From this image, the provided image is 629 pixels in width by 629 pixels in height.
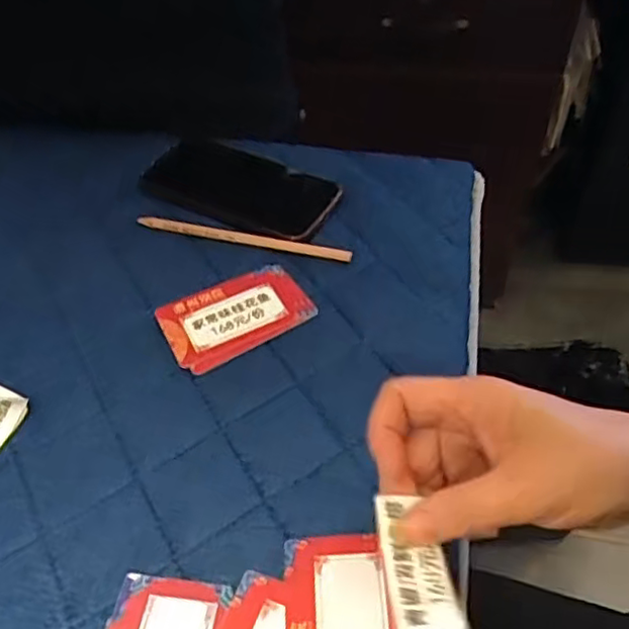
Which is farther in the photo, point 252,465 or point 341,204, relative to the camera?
point 341,204

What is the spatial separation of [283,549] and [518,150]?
1.179 m

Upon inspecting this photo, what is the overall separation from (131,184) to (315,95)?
67.1 centimetres

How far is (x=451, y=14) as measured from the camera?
0.989 metres

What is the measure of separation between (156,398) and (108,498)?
64mm

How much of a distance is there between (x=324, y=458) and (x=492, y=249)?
51.48 inches

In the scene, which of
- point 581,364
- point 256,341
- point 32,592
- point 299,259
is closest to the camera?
point 32,592

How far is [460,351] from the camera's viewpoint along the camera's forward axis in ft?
1.340

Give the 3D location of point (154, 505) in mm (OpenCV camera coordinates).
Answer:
(-84, 100, 343)

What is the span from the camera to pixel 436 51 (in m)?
1.076

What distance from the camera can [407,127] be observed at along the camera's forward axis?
4.062 feet

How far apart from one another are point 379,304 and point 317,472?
0.420 ft

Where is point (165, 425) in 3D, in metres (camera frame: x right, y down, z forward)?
(-0.085, 0.063, 0.373)

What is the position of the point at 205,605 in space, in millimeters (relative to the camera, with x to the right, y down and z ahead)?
(-51, 135, 304)

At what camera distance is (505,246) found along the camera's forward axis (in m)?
1.555

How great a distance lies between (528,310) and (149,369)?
1254mm

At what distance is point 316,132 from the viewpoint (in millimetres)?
1209

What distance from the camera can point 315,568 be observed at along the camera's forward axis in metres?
0.312

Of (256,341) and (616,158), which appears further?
(616,158)

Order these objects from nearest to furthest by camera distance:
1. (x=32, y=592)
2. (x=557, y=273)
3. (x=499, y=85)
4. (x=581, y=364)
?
(x=32, y=592) → (x=581, y=364) → (x=499, y=85) → (x=557, y=273)

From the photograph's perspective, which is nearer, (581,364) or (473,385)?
(473,385)

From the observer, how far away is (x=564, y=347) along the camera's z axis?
1.002 m

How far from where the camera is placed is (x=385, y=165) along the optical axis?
0.545m
